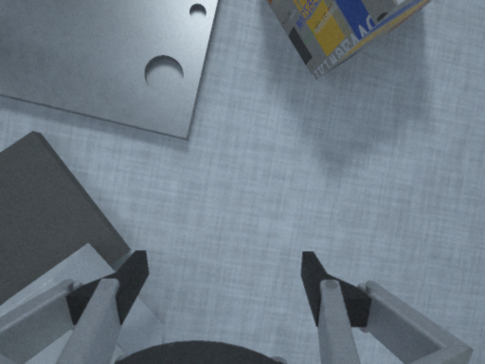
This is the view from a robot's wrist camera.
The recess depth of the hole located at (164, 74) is 0.006 m.
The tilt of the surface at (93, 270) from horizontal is 90°.
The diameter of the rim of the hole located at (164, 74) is 0.024 m.
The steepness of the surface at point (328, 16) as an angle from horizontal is 90°.
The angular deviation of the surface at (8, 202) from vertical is 90°.
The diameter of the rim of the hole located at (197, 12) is 0.011 m.
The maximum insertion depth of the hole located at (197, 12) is 0.005 m.
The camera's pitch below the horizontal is 84°.
